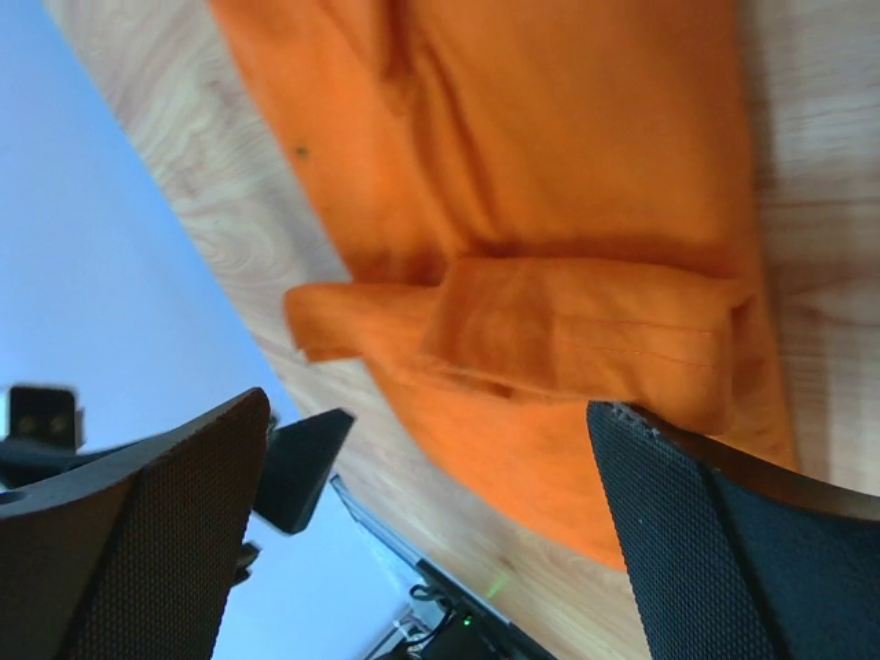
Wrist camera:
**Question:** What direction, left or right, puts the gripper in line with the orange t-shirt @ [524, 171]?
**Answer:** Easy: right.

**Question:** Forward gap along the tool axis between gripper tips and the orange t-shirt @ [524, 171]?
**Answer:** Around 3.6 cm forward.

